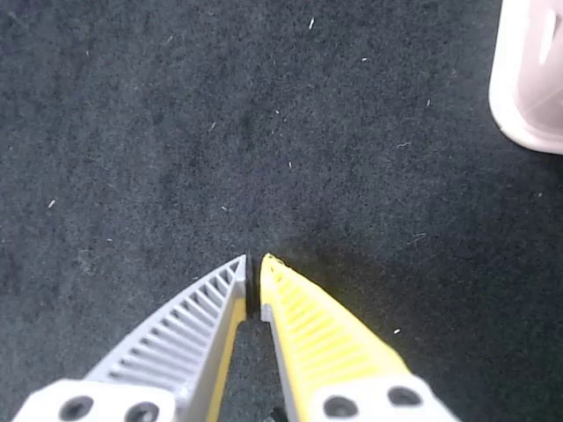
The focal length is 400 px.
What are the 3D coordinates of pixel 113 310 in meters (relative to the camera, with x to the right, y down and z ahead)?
(-0.059, 0.035, 0.141)

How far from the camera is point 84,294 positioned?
0.143 metres

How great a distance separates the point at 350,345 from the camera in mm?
89

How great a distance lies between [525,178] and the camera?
0.131 meters

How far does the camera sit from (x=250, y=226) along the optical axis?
5.48 inches

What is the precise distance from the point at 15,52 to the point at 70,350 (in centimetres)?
11.8

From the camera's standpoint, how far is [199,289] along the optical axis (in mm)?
109

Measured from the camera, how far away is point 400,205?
0.133m

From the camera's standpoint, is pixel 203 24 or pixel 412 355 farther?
pixel 203 24

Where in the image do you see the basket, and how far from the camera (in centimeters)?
[528,88], 12.2 centimeters

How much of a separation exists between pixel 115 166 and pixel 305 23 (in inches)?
3.45

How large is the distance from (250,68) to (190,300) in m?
0.088

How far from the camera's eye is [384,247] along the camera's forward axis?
5.21 inches

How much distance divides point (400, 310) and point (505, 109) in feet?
0.246

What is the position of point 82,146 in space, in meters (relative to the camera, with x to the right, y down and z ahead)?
(-0.075, -0.024, 0.150)

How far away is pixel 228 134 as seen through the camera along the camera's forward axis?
14.4 centimetres
